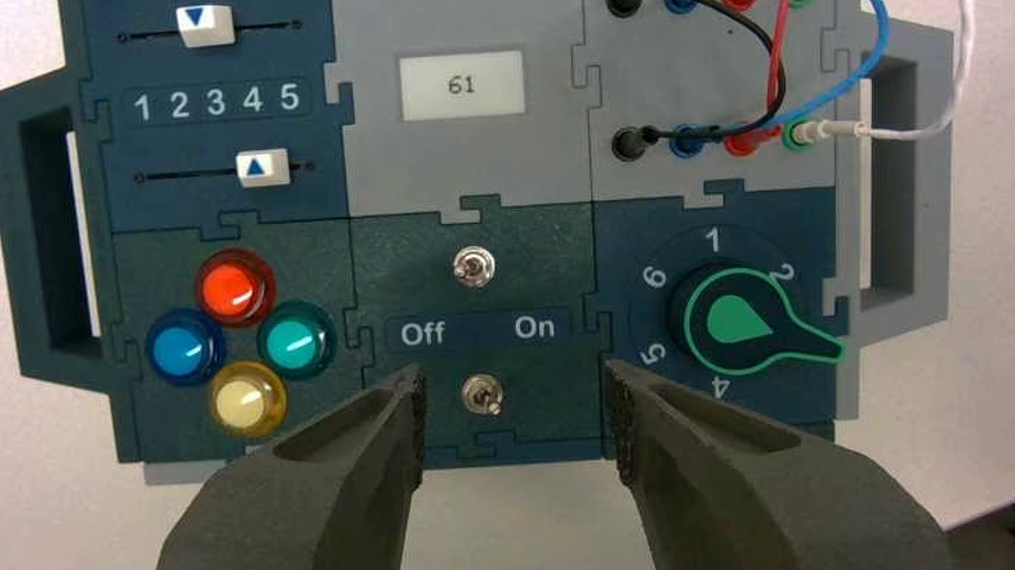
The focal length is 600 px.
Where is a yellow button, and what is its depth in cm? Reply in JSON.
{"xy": [246, 401], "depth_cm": 24.6}
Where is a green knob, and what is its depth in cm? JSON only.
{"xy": [739, 332], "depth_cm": 22.8}
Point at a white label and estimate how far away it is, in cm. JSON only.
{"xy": [460, 84], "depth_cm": 24.1}
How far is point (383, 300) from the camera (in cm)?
24.9
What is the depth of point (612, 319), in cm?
24.9
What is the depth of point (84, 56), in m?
0.240
